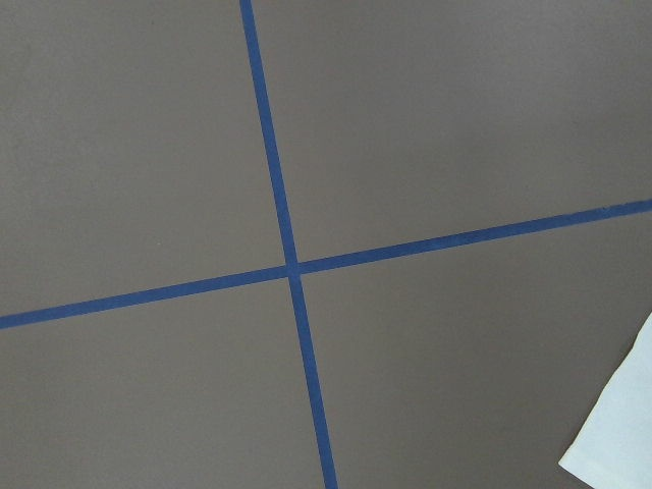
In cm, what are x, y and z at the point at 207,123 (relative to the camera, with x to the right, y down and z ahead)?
(-10.1, -10.5, 40.2)

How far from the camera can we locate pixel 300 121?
402mm

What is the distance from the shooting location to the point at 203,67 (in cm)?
40.6

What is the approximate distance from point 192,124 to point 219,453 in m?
0.272

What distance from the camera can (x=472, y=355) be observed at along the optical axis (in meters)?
0.385

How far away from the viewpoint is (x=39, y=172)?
0.399 m

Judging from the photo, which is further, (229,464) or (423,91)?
(423,91)

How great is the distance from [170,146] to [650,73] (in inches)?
16.32

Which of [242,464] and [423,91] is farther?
[423,91]

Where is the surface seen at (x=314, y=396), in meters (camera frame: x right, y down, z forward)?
(-0.010, 0.121, 0.383)

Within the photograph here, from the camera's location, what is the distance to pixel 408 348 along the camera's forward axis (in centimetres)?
38.6

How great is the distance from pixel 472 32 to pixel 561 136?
0.385 ft

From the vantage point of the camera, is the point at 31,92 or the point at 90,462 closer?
the point at 90,462

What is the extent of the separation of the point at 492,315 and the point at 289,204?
0.190 m

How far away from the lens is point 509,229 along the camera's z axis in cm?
39.3

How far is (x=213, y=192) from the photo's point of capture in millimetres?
397

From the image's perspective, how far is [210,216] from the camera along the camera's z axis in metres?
0.395

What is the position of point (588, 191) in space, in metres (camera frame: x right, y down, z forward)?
(0.219, -0.047, 0.396)

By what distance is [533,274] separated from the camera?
1.280ft

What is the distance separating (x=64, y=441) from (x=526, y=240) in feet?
1.346

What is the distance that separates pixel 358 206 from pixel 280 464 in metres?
0.218
